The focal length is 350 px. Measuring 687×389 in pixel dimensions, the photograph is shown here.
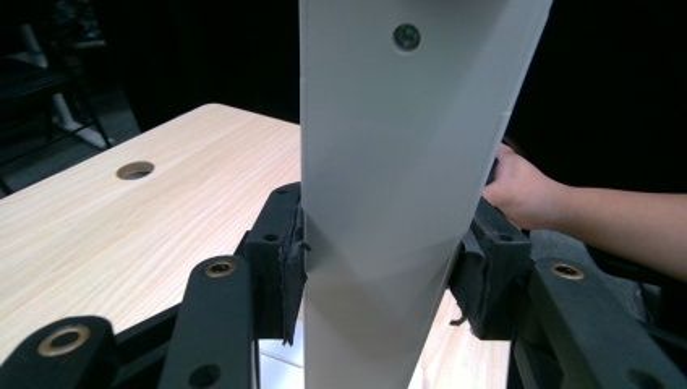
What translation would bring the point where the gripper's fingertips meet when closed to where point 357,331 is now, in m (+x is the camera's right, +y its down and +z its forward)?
(-0.005, 0.040, 0.007)

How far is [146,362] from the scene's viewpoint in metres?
0.062

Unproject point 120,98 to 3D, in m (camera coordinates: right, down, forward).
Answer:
(-1.382, -0.601, 2.163)

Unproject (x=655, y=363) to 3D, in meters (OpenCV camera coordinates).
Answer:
(0.044, 0.024, 0.050)

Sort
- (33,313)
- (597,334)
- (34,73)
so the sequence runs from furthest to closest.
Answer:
1. (34,73)
2. (33,313)
3. (597,334)

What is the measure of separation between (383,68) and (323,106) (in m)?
0.014

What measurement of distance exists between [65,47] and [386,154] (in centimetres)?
230.2

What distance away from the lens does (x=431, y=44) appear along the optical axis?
0.063 m

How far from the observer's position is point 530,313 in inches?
2.87

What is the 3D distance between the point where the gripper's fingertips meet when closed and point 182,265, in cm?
31.9

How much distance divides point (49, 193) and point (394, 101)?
54.9 cm

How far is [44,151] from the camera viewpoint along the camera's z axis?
1.650 meters

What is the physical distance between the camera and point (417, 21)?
0.200 ft

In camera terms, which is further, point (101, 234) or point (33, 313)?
point (101, 234)

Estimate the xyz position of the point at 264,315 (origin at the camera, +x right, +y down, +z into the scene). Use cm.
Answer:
(-1.8, 2.7, 7.9)

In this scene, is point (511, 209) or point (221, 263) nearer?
point (221, 263)

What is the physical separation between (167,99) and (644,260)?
140.8 cm

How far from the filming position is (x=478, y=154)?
0.074 metres

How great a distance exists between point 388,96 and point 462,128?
0.017 metres

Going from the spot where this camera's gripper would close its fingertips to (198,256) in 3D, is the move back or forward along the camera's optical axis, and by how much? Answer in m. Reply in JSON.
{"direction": "forward", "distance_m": 0.266}

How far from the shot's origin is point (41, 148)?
1.629 m

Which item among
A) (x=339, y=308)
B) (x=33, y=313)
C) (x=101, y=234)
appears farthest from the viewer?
(x=101, y=234)

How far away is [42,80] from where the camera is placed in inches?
50.86

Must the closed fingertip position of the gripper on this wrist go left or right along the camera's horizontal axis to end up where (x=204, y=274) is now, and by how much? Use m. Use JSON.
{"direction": "left", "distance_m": 0.037}

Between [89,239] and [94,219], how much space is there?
3.5 cm

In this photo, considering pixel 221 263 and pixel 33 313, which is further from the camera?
pixel 33 313

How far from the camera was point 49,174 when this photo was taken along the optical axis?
4.942ft
